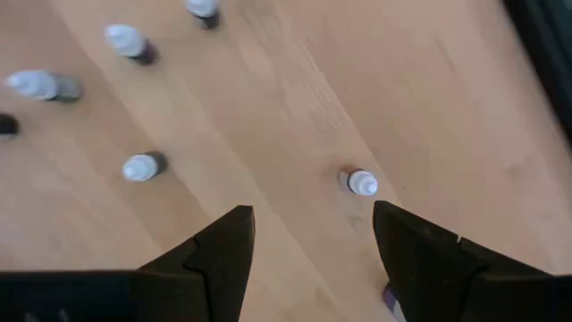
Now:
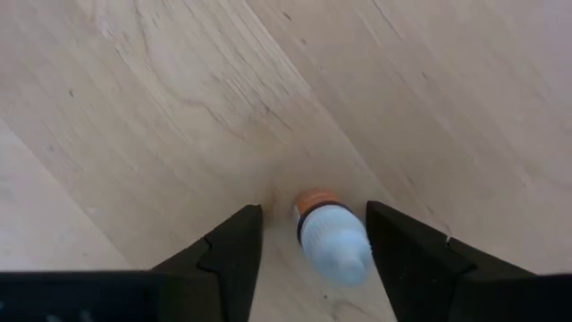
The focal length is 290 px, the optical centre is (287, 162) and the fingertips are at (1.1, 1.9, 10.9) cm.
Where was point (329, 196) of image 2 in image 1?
[357, 168]
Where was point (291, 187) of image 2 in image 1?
[339, 163]
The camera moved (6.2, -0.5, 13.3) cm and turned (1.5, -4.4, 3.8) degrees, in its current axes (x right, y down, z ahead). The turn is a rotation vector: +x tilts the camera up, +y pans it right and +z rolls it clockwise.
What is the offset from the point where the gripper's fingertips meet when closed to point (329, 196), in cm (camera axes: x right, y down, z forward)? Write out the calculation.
In image 1: (357, 168)
Lens distortion: small
Without the rotation = (357, 168) rotated by (-1.5, 4.4, -3.8) degrees = (382, 170)
Parallax in x = 382 - 329 = 53 px
Pixels from centre = 382 - 287 = 95 px
Depth = (focal length * move right - pixels from centre * move ahead) / parallax = (290 * 6.2 - 95 * 13.3) / 53 = (1798 - 1263.5) / 53 = 534.5 / 53 = 10.1 cm
Right of the camera = (x - centre x) * depth / focal length = (329 - 287) * 10.1 / 290 = 1.5 cm
Down from the camera = (y - centre y) * depth / focal length = (196 - 162) * 10.1 / 290 = 1.2 cm
From the fingertips = (right, down, depth) - fingertips = (1.5, 1.2, 10.1) - (1.1, 1.9, 10.9) = (0.4, -0.7, -0.8) cm
Would closing now pinch that exact spot? yes
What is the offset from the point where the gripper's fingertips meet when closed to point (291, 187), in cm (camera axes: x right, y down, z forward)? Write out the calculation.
In image 1: (339, 163)
Lens distortion: small
Without the rotation = (339, 163) rotated by (-1.5, 4.4, -3.8) degrees = (363, 166)
Parallax in x = 363 - 291 = 72 px
Pixels from centre = 363 - 287 = 76 px
Depth = (focal length * move right - pixels from centre * move ahead) / parallax = (290 * 6.2 - 76 * 13.3) / 72 = (1798 - 1010.8) / 72 = 787.2 / 72 = 10.9 cm
Right of the camera = (x - centre x) * depth / focal length = (291 - 287) * 10.9 / 290 = 0.2 cm
Down from the camera = (y - centre y) * depth / focal length = (187 - 162) * 10.9 / 290 = 0.9 cm
From the fingertips = (right, down, depth) - fingertips = (0.2, 0.9, 10.9) - (1.1, 1.9, 10.9) = (-0.9, -1.0, 0.0) cm
Would closing now pinch that exact spot? yes
